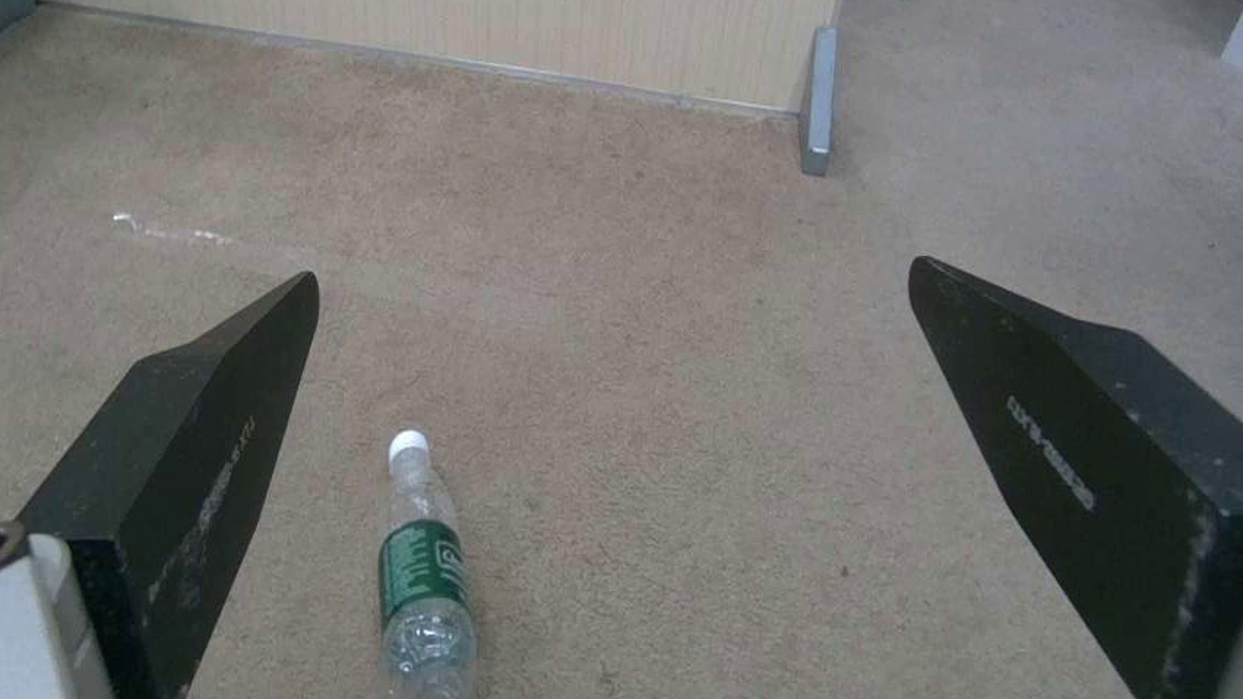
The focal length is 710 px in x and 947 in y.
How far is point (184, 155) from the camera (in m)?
0.879
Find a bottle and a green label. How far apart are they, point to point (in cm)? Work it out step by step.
Bottle: pixel (429, 629), depth ≈ 44.9 cm
Green label: pixel (418, 560), depth ≈ 47.5 cm
Gap in the image plane ≈ 2.7 cm
Depth gap = 47.5 − 44.9 = 2.6 cm
Straight-line distance = √(gap in the image plane² + depth gap²) = √(2.7² + 2.6²) = 3.7 cm
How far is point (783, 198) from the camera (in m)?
0.946
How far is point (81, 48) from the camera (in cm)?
102.8
